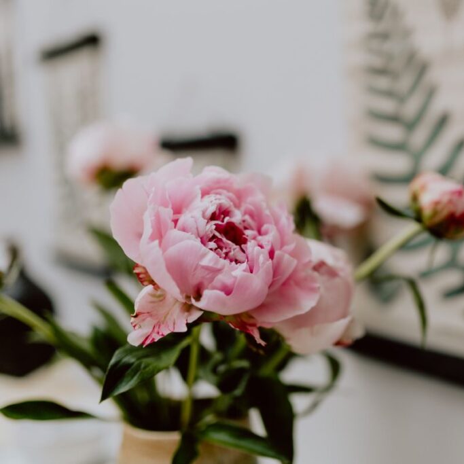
In reality, the peony bloom at (210, 252) is 12 cm wide.
The distance separating the peony bloom at (210, 252) and the pink flower petal at (129, 216) is roughly 6 cm.
The peony bloom at (210, 252) appears at a camera distance of 53 cm.
Given the pink flower petal at (129, 216) and the green stem at (191, 376), the farther one from the lens is the green stem.
